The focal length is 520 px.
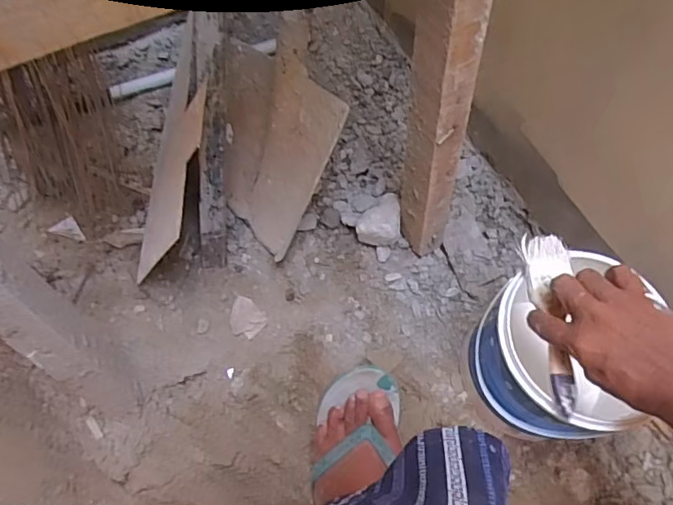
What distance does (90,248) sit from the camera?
2.501 feet

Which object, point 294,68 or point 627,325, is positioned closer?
point 627,325

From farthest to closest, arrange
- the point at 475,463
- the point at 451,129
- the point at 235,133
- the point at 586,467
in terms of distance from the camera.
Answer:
the point at 235,133 > the point at 586,467 > the point at 451,129 > the point at 475,463

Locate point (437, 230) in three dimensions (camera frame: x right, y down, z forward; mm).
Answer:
(139, -31, 715)

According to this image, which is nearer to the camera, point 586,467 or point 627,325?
point 627,325

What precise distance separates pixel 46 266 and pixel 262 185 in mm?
336

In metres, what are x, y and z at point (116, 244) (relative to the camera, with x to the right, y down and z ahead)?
(-0.321, -0.011, 0.759)

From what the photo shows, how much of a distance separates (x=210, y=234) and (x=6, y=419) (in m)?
0.435

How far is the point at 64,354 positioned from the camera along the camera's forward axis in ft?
1.649

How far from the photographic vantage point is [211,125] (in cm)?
64.0

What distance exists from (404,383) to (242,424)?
0.745 ft

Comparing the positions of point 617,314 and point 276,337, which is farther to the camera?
point 276,337

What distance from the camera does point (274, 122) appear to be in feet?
2.351

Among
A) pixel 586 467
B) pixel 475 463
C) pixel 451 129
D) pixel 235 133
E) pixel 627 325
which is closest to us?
pixel 475 463

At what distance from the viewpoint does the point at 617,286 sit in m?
0.463

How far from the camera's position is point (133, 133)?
843 mm

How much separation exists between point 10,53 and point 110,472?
537 millimetres

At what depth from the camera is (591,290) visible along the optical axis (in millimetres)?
468

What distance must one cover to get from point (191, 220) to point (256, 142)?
0.484 ft

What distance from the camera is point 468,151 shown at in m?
0.818

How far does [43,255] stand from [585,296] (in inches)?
28.18

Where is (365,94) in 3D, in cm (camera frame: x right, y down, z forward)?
(4.9, -26.6, 87.7)

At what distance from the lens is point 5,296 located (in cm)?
41.4
